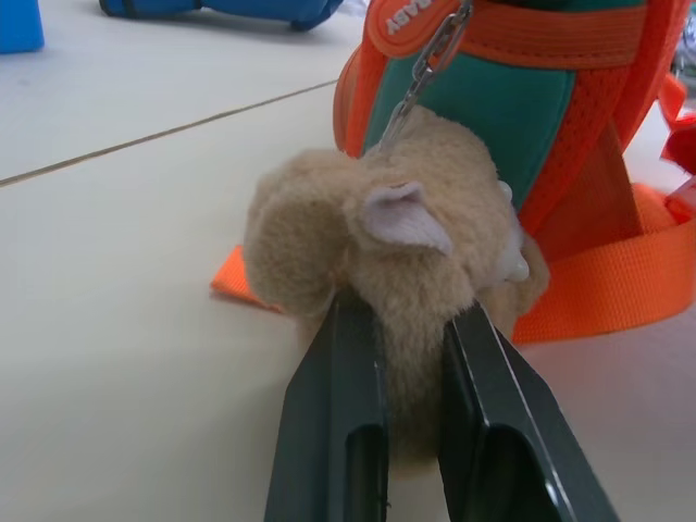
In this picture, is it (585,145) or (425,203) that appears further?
(585,145)

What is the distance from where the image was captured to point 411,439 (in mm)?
71

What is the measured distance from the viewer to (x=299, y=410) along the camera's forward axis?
6.0cm

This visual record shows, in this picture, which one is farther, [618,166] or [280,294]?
[618,166]

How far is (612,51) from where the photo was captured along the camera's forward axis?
0.325 feet

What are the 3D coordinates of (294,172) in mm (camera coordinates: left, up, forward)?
(10, 18, 83)

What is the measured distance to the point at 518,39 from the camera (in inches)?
3.96

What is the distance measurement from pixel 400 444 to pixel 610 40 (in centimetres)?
10.1

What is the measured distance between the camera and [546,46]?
0.10 metres

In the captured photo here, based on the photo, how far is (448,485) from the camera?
6.9 centimetres

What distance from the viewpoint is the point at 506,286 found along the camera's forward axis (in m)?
0.10

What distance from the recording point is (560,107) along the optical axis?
0.344 ft

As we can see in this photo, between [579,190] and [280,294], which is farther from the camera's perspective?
[579,190]

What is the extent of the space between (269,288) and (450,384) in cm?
3.9

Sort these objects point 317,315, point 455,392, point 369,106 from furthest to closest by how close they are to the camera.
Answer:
1. point 369,106
2. point 317,315
3. point 455,392

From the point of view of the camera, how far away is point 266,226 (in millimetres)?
79

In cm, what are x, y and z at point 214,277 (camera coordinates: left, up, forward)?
(4.5, -0.5, 14.5)

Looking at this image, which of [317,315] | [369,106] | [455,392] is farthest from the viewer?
[369,106]

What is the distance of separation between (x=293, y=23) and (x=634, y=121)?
46.6 centimetres

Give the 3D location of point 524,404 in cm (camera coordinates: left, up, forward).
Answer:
(-2.5, -2.0, 6.1)

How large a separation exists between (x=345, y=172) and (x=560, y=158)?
65 mm
